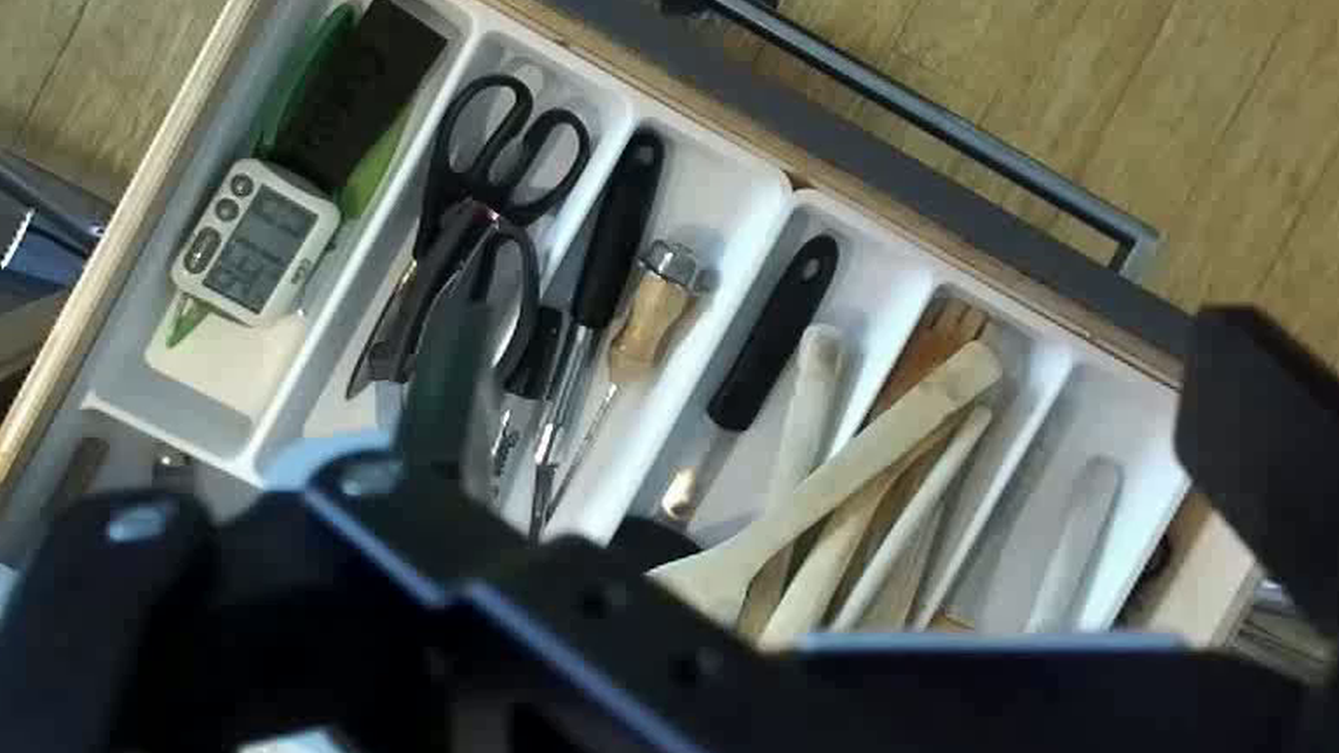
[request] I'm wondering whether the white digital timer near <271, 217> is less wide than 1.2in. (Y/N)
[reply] N
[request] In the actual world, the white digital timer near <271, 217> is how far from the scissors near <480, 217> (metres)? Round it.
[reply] 0.11
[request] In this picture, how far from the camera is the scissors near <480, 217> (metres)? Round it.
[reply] 0.68
